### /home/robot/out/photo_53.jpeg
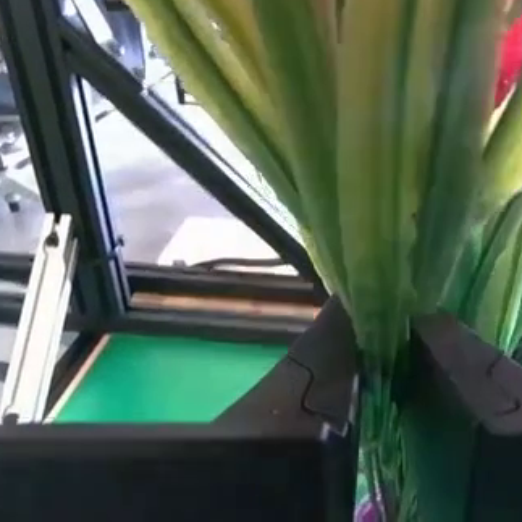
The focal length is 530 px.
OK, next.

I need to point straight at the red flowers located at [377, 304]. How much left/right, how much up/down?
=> left 0.4 centimetres; up 1.2 centimetres
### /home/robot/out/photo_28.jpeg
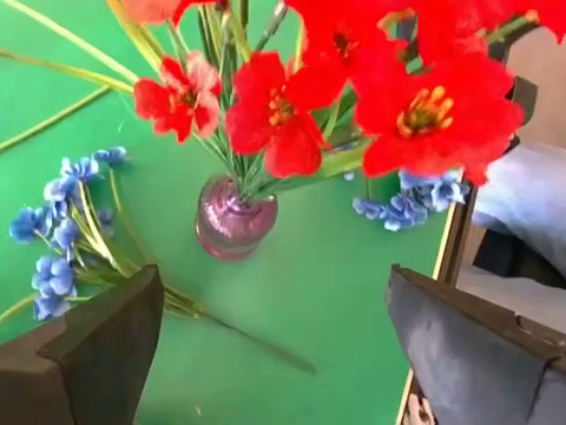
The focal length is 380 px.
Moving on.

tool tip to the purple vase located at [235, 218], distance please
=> 16.0 centimetres
